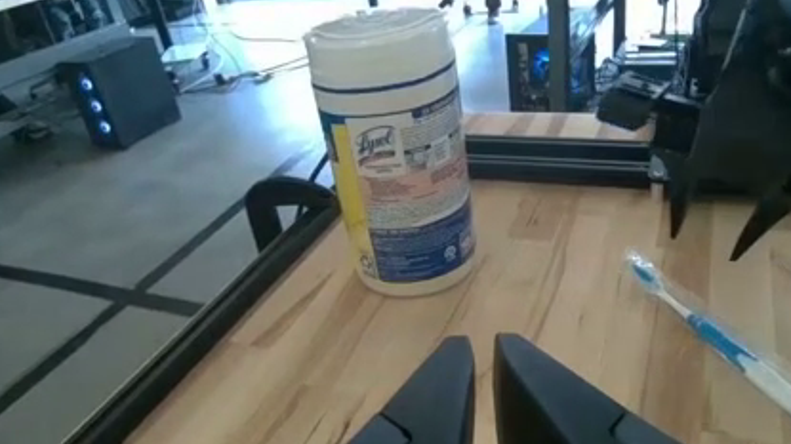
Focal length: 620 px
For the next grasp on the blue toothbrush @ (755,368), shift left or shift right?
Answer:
right
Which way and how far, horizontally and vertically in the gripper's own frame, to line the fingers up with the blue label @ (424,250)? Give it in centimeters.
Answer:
1.7 left and 11.5 down
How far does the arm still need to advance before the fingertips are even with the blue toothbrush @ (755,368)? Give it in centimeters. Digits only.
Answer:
24.2
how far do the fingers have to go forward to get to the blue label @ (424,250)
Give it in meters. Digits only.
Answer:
0.357
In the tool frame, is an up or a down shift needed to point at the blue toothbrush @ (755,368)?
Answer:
down
